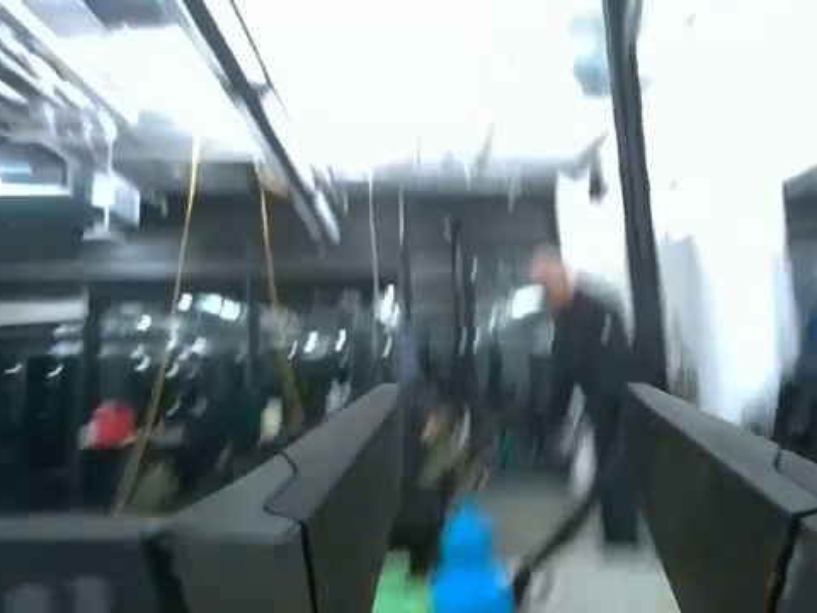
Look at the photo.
Q1. How far is the bottle at (470, 588) beyond where the jaws currently end, along the gripper axis?
(A) 158 mm
(B) 53 mm
(C) 274 mm
(D) 91 mm
A1. (C)

Q2. Relative to the gripper, how far over to the left or right is the bottle at (470, 588), in mm?
A2. Left: 9 mm

